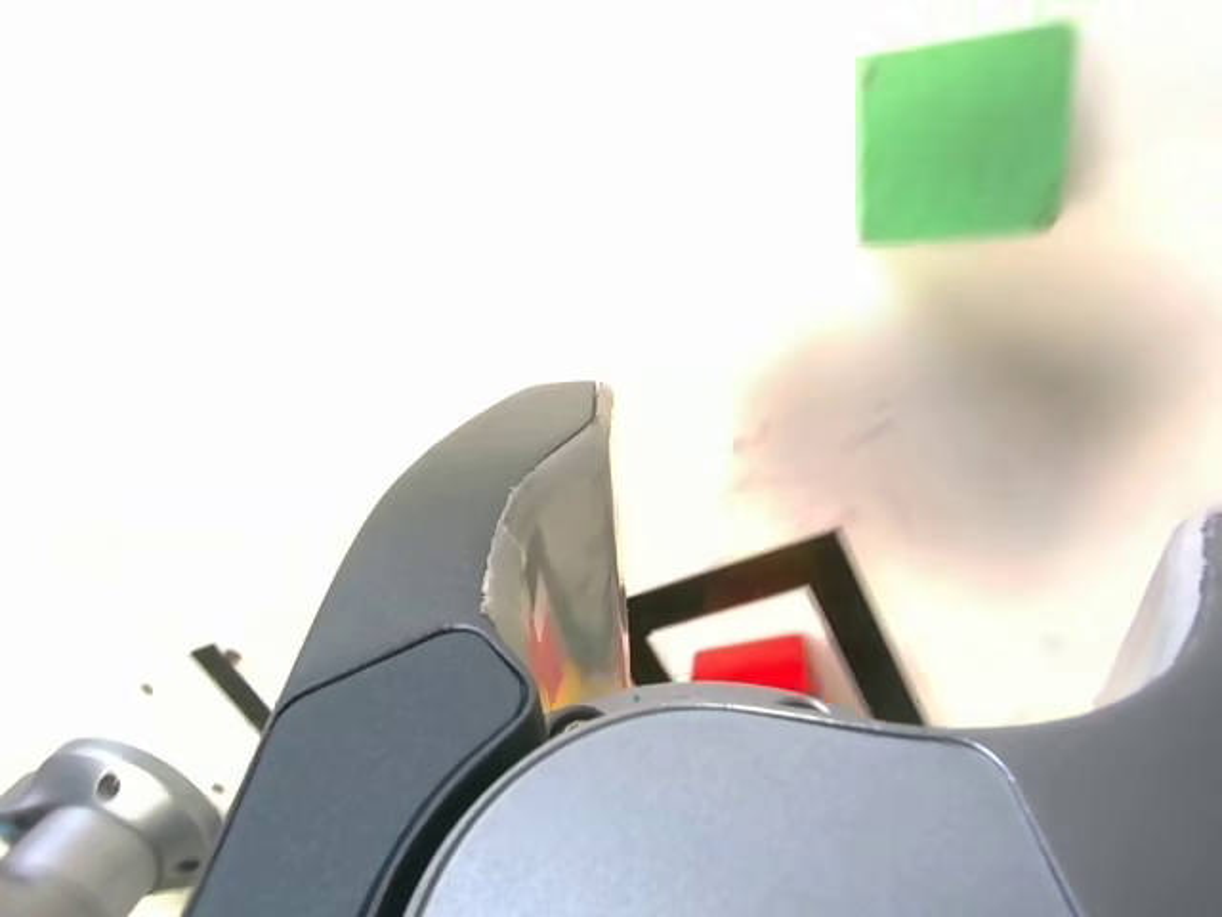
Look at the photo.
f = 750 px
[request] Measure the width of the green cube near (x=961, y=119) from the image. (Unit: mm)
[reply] 40 mm
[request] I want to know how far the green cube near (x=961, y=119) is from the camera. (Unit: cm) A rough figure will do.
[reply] 15 cm
